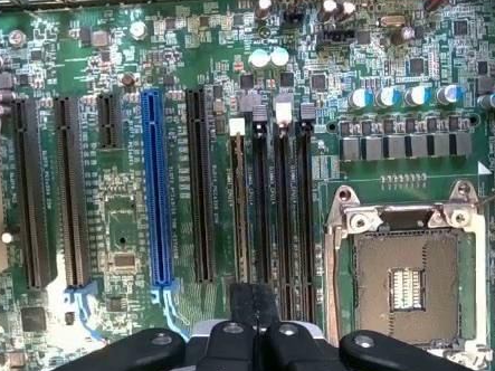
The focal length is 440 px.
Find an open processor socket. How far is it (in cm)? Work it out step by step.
Location: (408, 282)
Opposite edges: (336, 280), (486, 274)
Apparent size = sqrt((486 - 336)^2 + (280 - 274)^2) = 150 px
Physical size: about 7.3 cm
Depth = focal length * physical size / apparent size = 440 * 7.3 / 150 = 21.4 cm
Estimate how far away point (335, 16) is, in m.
0.202
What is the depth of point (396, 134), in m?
0.208
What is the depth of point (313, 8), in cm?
20.5
